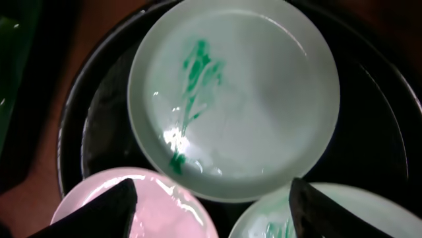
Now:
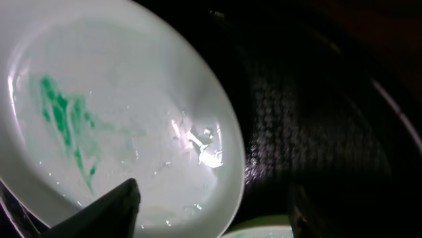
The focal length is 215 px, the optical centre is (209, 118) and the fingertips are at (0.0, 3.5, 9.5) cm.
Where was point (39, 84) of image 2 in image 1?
[195, 43]
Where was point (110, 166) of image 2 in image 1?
[214, 115]
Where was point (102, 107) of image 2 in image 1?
[235, 74]
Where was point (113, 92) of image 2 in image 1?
[250, 67]
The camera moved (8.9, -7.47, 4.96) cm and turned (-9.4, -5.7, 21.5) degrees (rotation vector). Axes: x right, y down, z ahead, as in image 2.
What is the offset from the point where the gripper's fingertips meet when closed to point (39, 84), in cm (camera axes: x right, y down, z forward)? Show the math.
In image 1: (195, 43)
Lens distortion: small
Corrected for the turn = (195, 43) rotated by (9.4, 5.7, -21.5) degrees = (181, 10)
Shift in x = 181 - 39 = 142 px
Pixels from centre = 181 - 209 = -28 px
Depth = (focal length · move right - pixels from centre · move ahead) / shift = (215 · 8.9 - (-28) · 4.96) / 142 = (1913.5 - (-138.88)) / 142 = 2052.38 / 142 = 14.5 cm
Right of the camera = (x - centre x) · depth / focal length = (39 - 209) · 14.5 / 215 = -11.5 cm
Down from the camera = (y - centre y) · depth / focal length = (84 - 118) · 14.5 / 215 = -2.3 cm
Offset = (right, down, depth) - fingertips = (-11.5, -2.3, 14.5) - (0.0, 3.5, 9.5) = (-11.5, -5.8, 5.0) cm
Would the fingertips close on that exact spot? no
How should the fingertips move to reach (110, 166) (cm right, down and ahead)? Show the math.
In image 1: (214, 115)
Lens distortion: small
Corrected for the turn = (214, 115) rotated by (9.4, 5.7, -21.5) degrees = (227, 74)
Shift in x = 227 - 110 = 117 px
Pixels from centre = 227 - 209 = 18 px
Depth = (focal length · move right - pixels from centre · move ahead) / shift = (215 · 8.9 - 18 · 4.96) / 117 = (1913.5 - 89.28) / 117 = 1824.22 / 117 = 15.6 cm
Right of the camera = (x - centre x) · depth / focal length = (110 - 209) · 15.6 / 215 = -7.2 cm
Down from the camera = (y - centre y) · depth / focal length = (166 - 118) · 15.6 / 215 = 3.5 cm
Offset = (right, down, depth) - fingertips = (-7.2, 3.5, 15.6) - (0.0, 3.5, 9.5) = (-7.2, 0.0, 6.1) cm
Would the fingertips close on that exact spot? no
